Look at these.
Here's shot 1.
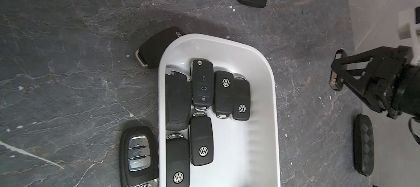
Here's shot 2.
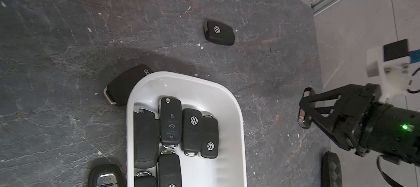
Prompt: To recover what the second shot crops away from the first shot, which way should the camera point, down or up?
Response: down

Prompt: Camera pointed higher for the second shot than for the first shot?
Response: yes

